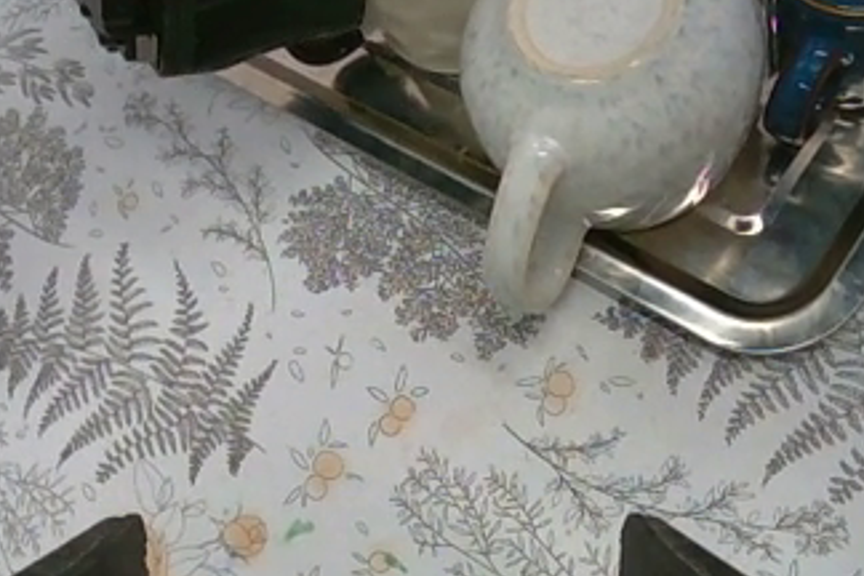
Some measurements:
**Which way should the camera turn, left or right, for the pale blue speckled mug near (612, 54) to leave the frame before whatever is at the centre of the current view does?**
left

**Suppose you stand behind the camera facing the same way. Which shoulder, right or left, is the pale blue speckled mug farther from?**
left

